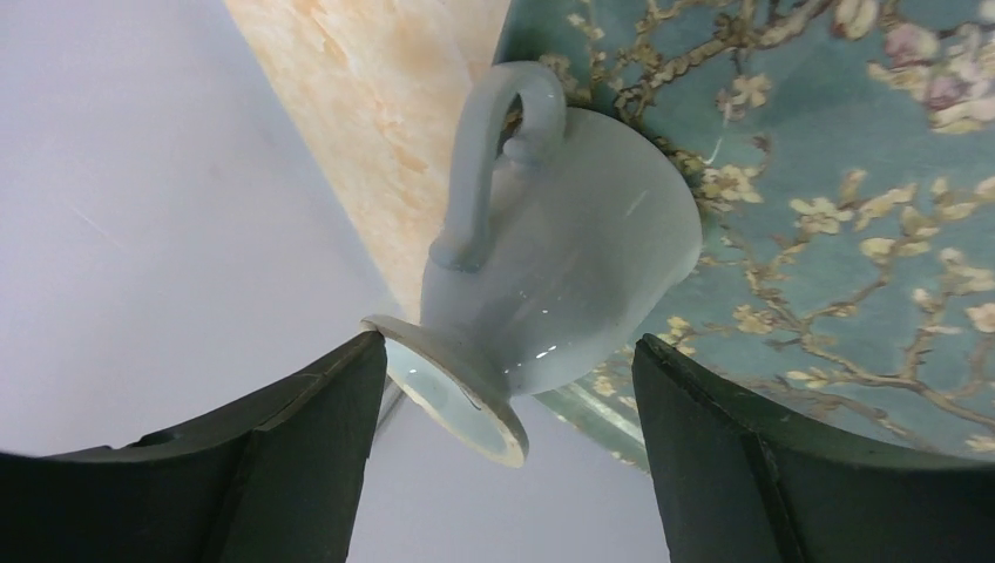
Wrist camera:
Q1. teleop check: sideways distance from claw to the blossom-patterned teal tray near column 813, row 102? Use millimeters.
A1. right 77

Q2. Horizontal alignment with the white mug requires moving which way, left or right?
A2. right

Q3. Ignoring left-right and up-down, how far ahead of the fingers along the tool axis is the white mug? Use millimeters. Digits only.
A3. 19

